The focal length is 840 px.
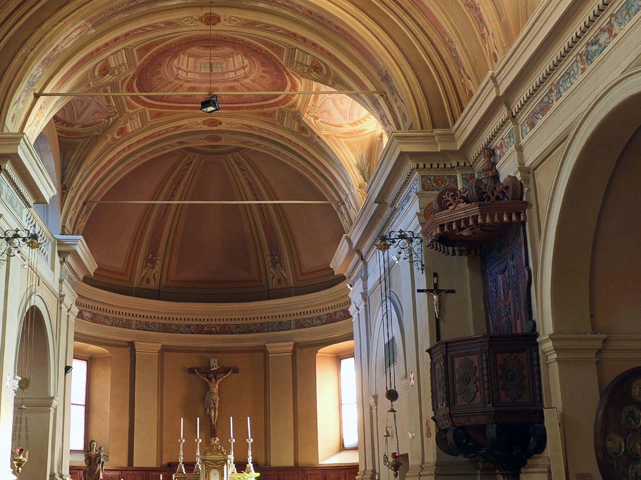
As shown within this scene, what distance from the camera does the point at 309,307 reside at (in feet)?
66.1

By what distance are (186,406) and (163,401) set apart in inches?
24.1

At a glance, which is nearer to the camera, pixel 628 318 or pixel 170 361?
pixel 628 318

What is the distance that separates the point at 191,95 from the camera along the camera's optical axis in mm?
16315

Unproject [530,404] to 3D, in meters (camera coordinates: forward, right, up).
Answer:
(8.70, 2.09, -1.67)

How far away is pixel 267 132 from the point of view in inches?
696

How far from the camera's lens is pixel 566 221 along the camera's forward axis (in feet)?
27.9

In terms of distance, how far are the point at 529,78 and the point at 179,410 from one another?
13403 millimetres

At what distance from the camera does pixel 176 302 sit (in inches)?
808

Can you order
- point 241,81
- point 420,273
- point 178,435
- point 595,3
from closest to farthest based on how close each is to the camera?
point 595,3 → point 420,273 → point 241,81 → point 178,435

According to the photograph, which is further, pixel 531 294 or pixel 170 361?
pixel 170 361

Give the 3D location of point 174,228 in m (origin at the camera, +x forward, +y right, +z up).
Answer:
(20.48, -3.60, 0.28)

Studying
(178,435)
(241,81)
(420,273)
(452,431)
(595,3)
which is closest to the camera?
(595,3)

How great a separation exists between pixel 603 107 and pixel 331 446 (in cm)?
1379

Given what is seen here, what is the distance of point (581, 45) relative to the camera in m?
8.25

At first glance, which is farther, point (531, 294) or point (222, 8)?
point (222, 8)

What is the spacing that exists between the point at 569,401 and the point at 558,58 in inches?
131

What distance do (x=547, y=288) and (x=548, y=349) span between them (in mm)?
594

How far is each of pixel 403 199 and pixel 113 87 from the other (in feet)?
19.8

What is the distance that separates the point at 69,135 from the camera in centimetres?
1591

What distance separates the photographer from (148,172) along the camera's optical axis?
19455 mm

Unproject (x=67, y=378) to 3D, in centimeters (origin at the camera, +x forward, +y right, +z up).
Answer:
(1535, -478, -263)

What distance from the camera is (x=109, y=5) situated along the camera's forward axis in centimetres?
1172
